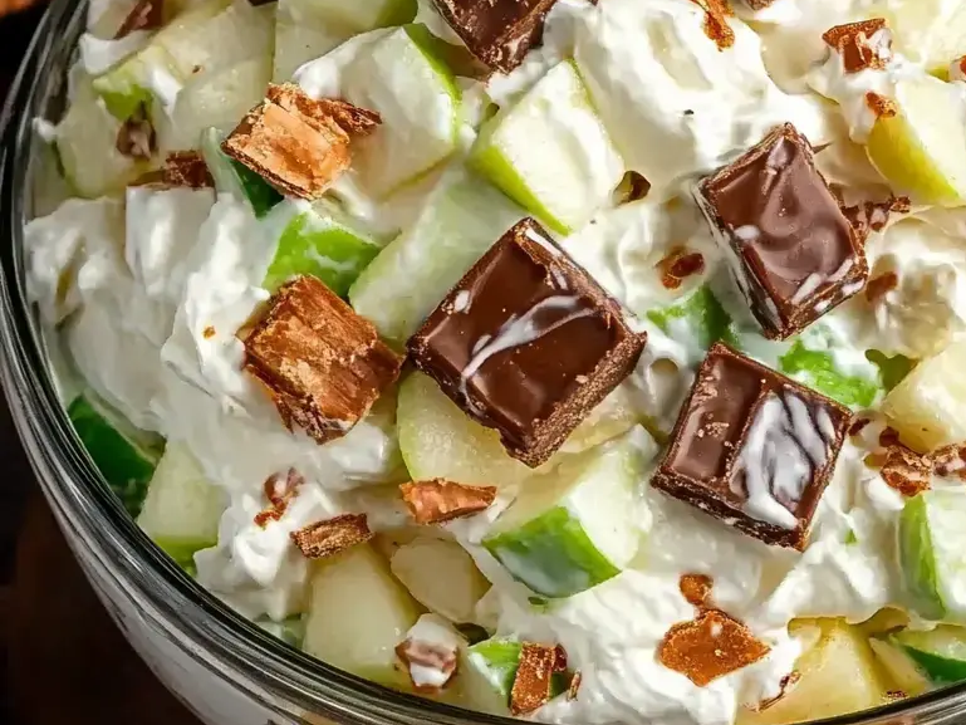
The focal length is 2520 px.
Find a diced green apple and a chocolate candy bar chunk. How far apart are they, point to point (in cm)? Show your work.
Diced green apple: pixel (431, 254), depth ≈ 40.2 cm
Chocolate candy bar chunk: pixel (528, 343), depth ≈ 38.8 cm
Gap across the image ≈ 2.1 cm
Depth gap = 40.2 - 38.8 = 1.4 cm
Distance = √(gap across the image² + depth gap²) = √(2.1² + 1.4²) = 2.5 cm
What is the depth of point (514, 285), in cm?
38.8
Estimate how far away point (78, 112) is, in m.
0.447
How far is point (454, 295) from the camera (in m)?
0.390
